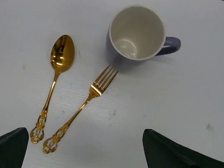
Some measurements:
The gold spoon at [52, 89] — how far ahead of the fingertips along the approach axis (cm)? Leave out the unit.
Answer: 17.9
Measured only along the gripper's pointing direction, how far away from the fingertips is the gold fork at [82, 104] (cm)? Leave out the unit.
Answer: 16.0
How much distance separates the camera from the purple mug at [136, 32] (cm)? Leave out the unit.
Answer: 32.5
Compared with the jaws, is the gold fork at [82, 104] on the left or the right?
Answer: left
